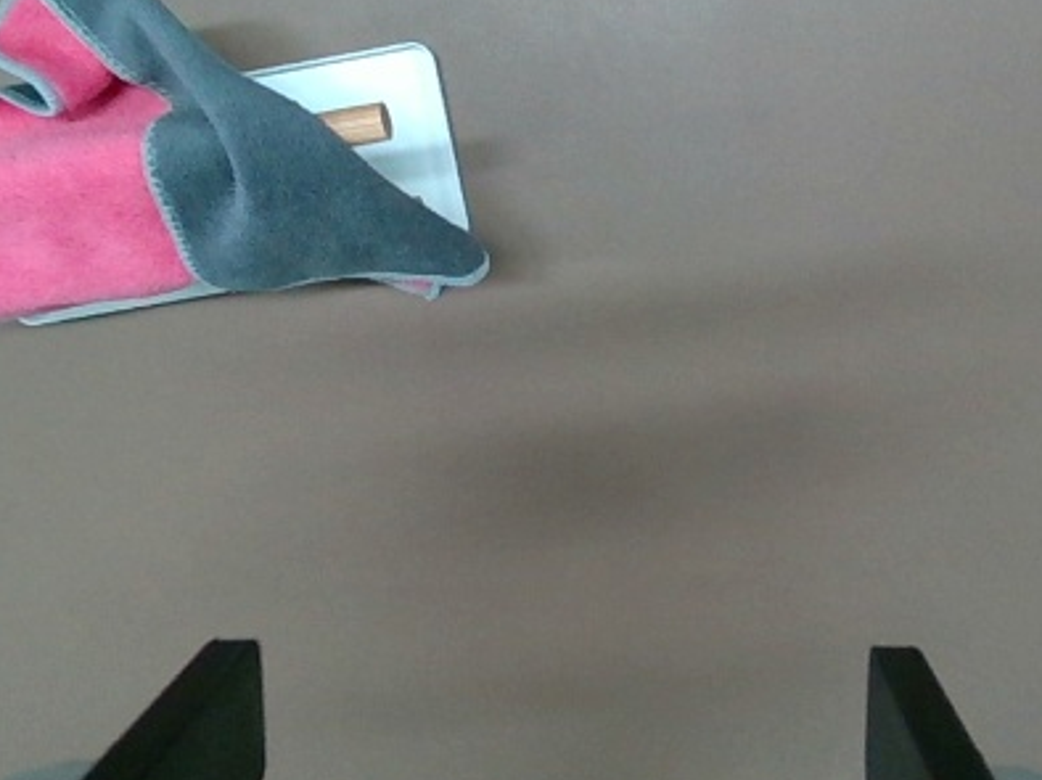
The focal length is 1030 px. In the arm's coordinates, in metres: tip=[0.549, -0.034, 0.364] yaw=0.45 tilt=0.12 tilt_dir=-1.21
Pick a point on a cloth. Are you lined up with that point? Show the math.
Cloth: at (136, 173)
Going straight down, the gripper lands at: (622, 246)
Gap right in the image ≈ -0.172 m
Gap up in the image ≈ 0.058 m
Image right, in the arm's axes = (cos(yaw), sin(yaw)) = (cos(0.45), sin(0.45)) = (0.900, 0.435)
Image up, in the arm's axes = (-sin(yaw), cos(yaw)) = (-0.435, 0.900)
Move = gap right × image right + gap up × image up = -0.172 × (0.900, 0.435) + 0.058 × (-0.435, 0.900) = (-0.180, -0.023) m
Target = tip + move = (0.549, -0.034) + (-0.180, -0.023) = (0.369, -0.057) m
Length of the move = √((-0.180)² + (-0.023)²) = 0.181 m
Lined up (within 0.02 m)? 0.181 ≥ 0.02, so no
